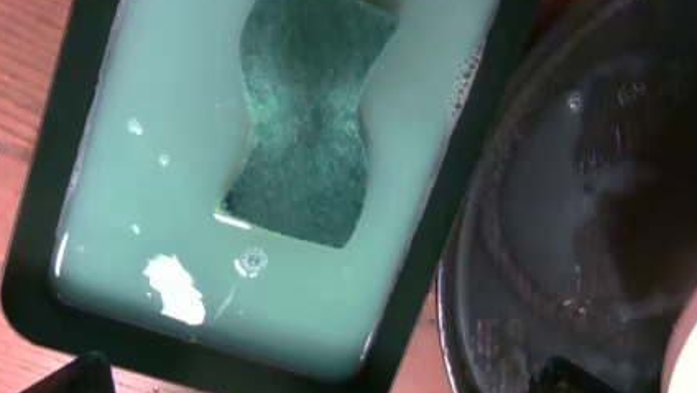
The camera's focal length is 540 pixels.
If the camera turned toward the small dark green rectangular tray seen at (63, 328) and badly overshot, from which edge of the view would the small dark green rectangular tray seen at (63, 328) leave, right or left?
Right
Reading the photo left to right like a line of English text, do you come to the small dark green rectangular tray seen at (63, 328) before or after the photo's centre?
Before
